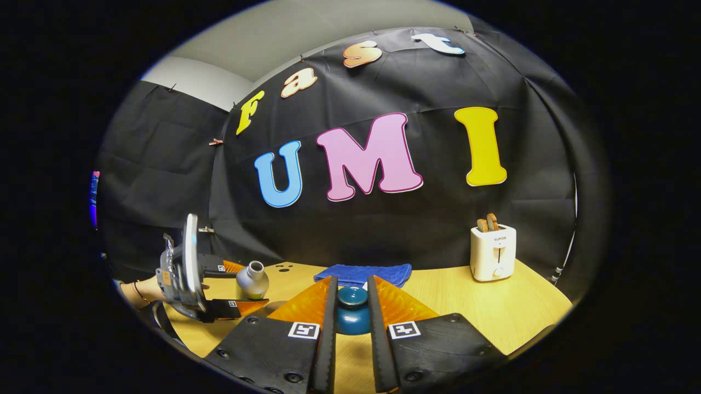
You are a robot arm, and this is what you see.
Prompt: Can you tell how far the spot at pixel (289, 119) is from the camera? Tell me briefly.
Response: Close to 804 mm.

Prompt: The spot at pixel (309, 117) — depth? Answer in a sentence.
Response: I'd say 747 mm.

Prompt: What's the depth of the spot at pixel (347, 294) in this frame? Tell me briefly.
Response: Roughly 104 mm from the viewpoint.

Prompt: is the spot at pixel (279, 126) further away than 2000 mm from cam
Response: No.

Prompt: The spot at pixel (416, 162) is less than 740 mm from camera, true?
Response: Yes.

